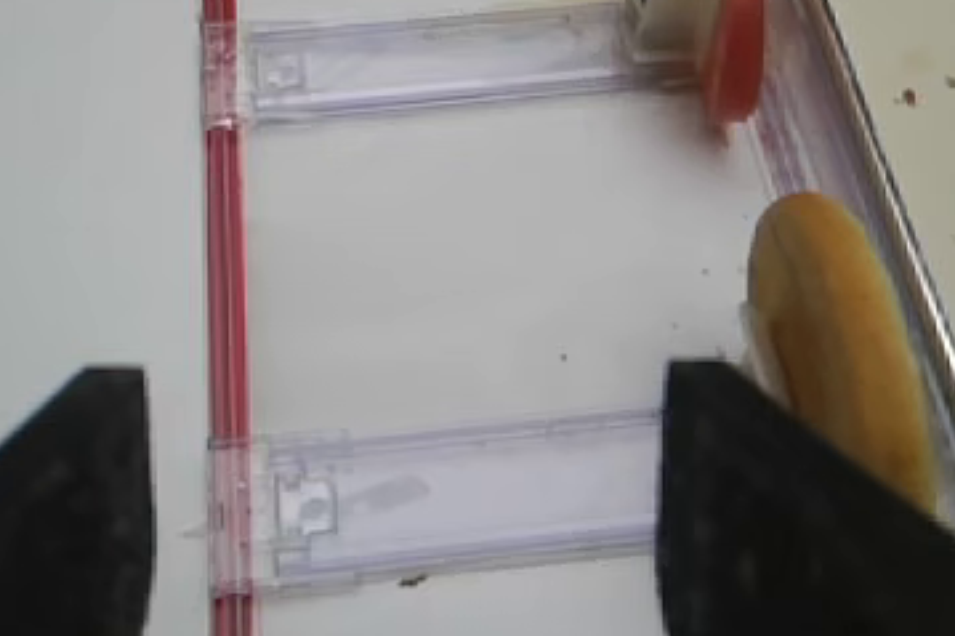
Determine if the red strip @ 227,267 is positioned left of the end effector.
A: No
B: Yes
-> B
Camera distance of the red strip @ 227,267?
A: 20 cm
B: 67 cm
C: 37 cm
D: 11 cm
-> C
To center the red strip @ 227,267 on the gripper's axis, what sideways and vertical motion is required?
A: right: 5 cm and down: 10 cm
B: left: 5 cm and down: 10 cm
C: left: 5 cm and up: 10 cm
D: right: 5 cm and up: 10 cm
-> B
